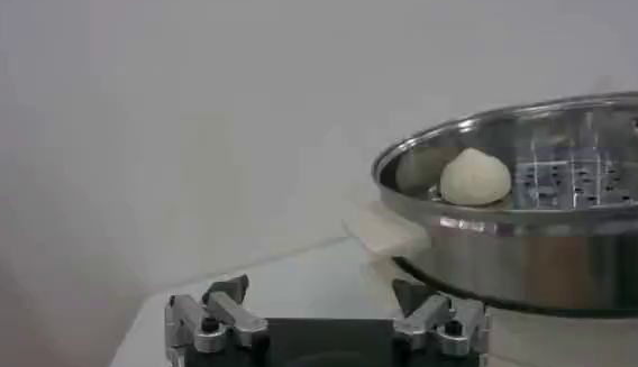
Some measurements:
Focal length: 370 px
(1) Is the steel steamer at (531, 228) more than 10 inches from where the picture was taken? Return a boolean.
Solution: False
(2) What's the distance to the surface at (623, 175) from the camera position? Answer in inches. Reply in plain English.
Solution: I'd estimate 15.2 inches.
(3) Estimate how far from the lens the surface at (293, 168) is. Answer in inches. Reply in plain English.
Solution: The surface at (293, 168) sits about 26.5 inches away.
